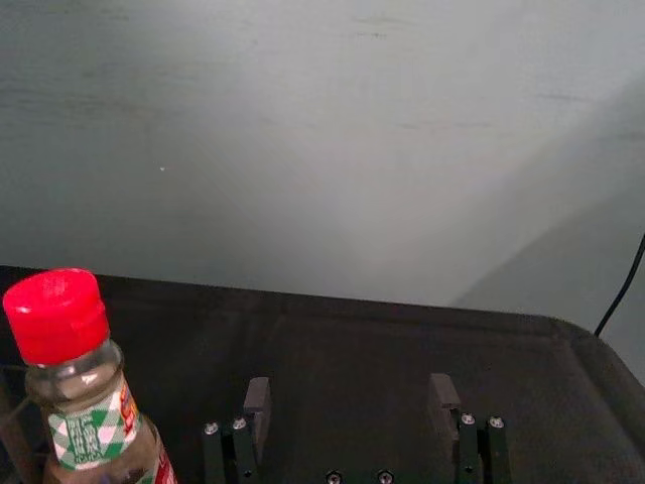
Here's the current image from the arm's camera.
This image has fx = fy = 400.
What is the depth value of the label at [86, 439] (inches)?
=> 6.2 in
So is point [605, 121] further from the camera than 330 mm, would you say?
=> yes
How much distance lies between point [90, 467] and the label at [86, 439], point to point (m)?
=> 0.015 m
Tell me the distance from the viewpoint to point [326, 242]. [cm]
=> 73.2 cm
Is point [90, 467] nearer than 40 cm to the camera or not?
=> yes
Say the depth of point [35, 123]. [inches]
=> 27.1 in
